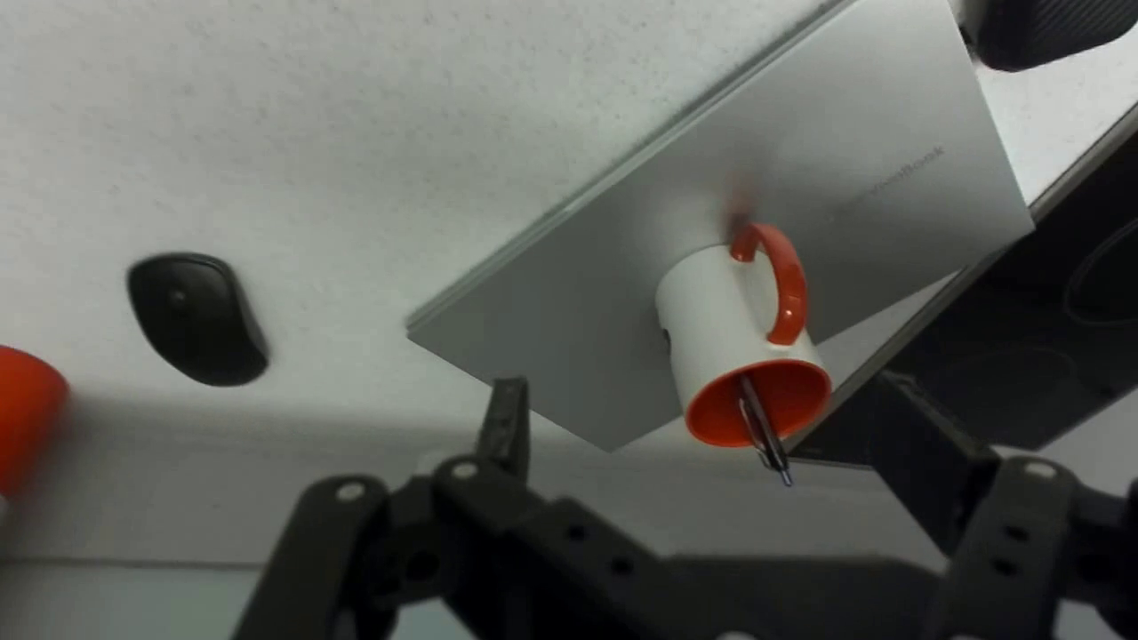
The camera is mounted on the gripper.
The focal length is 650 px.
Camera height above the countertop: 0.32 m
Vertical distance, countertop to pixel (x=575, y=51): 0.00 m
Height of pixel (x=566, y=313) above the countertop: 0.02 m
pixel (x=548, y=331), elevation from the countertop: 0.02 m
